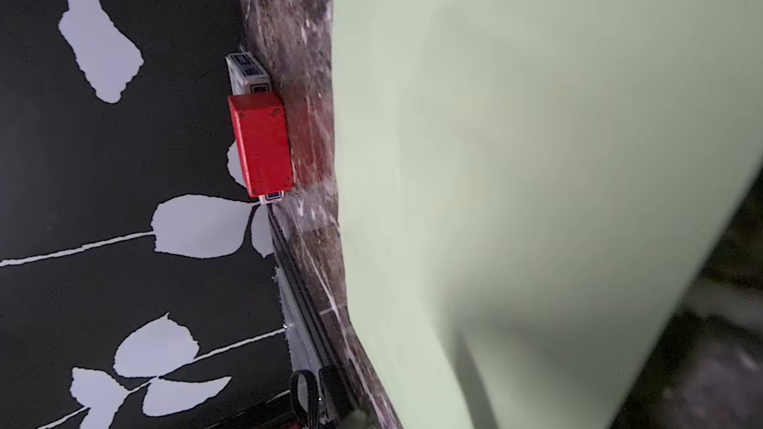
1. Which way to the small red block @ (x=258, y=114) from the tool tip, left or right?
Left
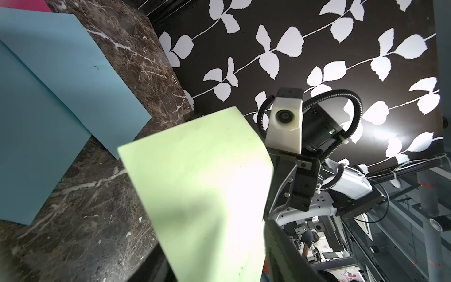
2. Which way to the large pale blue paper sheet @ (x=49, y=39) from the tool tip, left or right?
Left
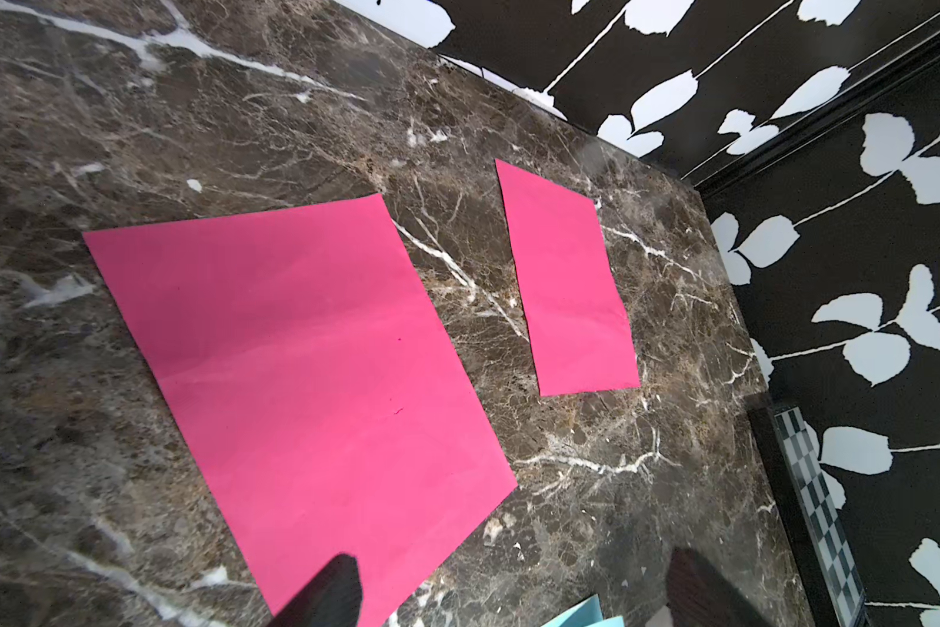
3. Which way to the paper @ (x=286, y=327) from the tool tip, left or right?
Left
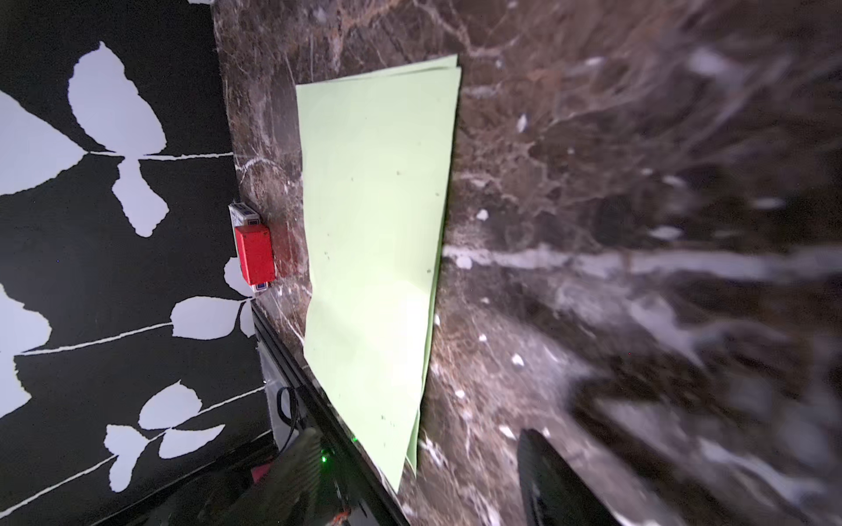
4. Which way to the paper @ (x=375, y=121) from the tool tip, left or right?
Left
